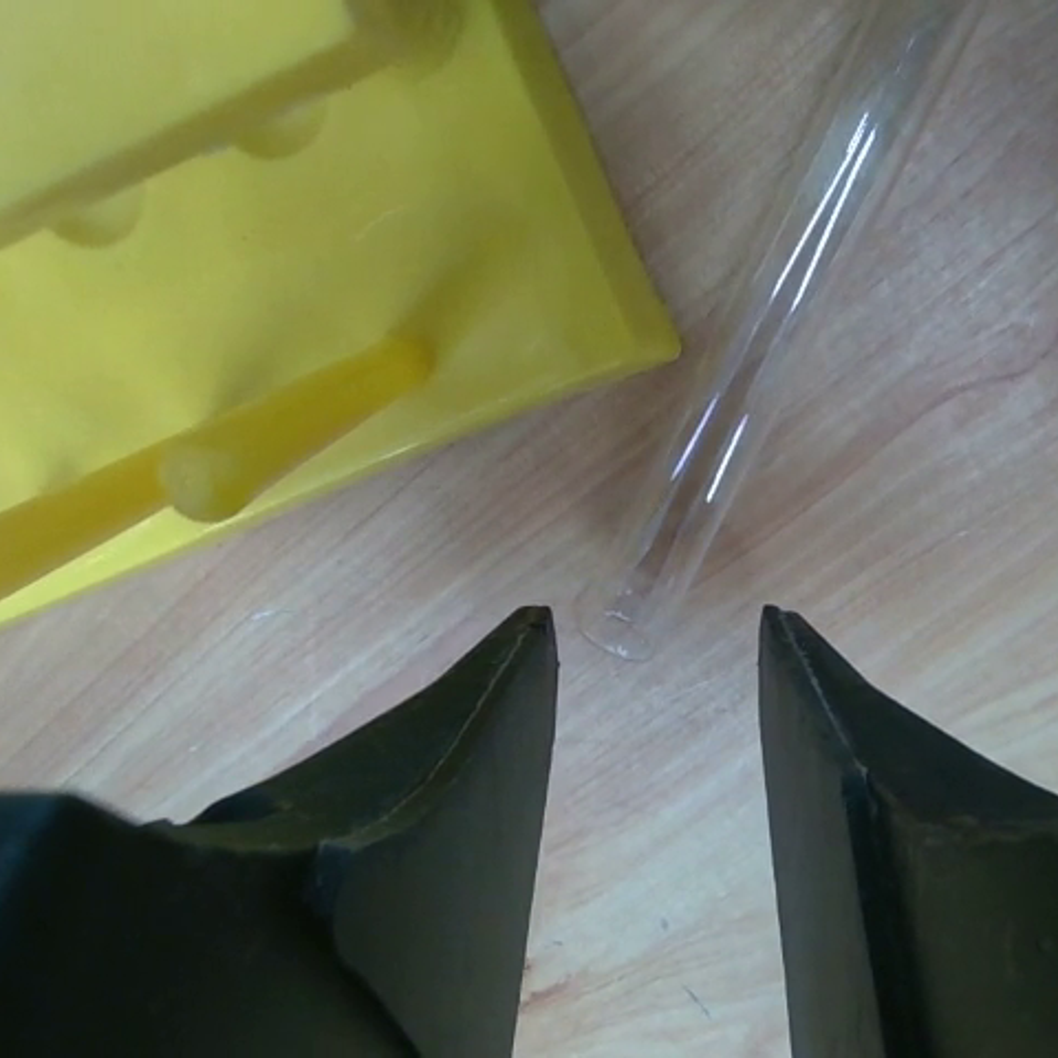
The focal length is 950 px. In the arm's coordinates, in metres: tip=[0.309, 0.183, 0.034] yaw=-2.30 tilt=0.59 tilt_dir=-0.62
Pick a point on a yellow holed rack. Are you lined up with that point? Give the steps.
Yellow holed rack: at (210, 247)
Where the gripper would land: (635, 589)
Gap right in the image: about -0.063 m
Gap up in the image: about 0.059 m
Image right, in the arm's axes = (cos(yaw), sin(yaw)) = (cos(-2.30), sin(-2.30)) = (-0.666, -0.746)
Image up, in the arm's axes = (-sin(yaw), cos(yaw)) = (0.746, -0.666)
Move = gap right * image right + gap up * image up = -0.063 * (-0.666, -0.746) + 0.059 * (0.746, -0.666) = (0.086, 0.008) m
Target = tip + move = (0.309, 0.183) + (0.086, 0.008) = (0.395, 0.191) m
Length of the move = sqrt(0.086^2 + 0.008^2) = 0.086 m
Lined up (within 0.02 m)? 0.086 >= 0.02, so no
